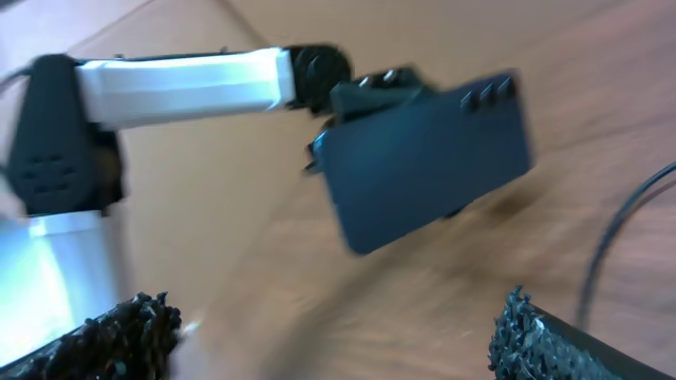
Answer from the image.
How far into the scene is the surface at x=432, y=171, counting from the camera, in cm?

21.4

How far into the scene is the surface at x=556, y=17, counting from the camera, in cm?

52.5

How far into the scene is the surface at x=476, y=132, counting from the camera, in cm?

22.6

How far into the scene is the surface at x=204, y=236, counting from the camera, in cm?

95.6

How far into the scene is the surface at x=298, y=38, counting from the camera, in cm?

91.0

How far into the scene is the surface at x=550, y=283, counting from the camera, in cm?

26.0

